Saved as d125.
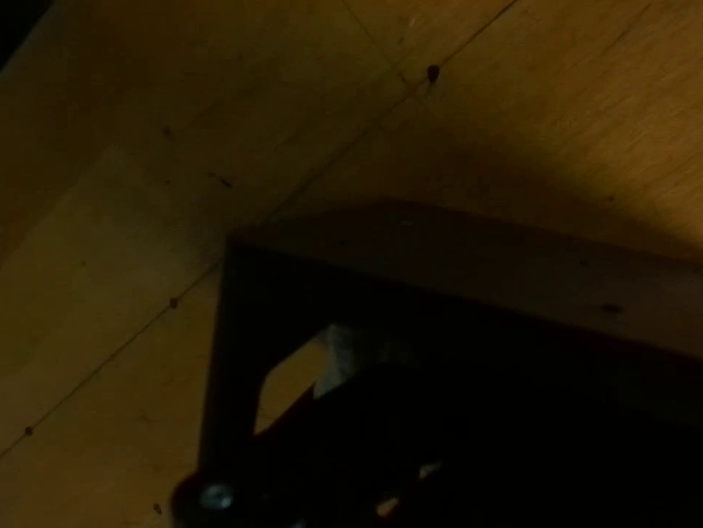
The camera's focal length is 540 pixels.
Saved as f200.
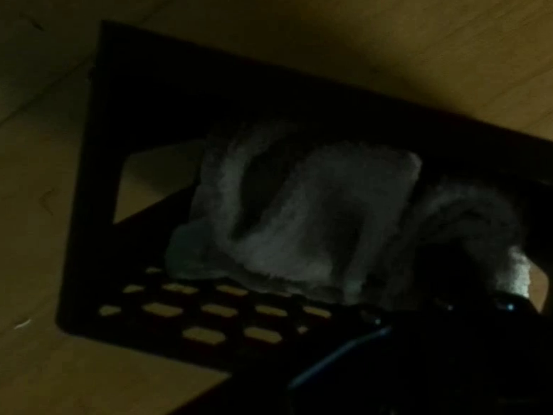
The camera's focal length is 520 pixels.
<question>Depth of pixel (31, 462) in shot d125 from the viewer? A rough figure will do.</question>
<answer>12 inches</answer>
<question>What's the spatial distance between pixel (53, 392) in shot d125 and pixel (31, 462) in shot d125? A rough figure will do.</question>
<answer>2 inches</answer>
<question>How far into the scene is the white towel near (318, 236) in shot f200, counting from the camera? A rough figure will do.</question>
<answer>7 inches</answer>
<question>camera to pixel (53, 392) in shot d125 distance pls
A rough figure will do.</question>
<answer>12 inches</answer>
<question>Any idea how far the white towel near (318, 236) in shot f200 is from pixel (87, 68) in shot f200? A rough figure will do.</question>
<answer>6 inches</answer>
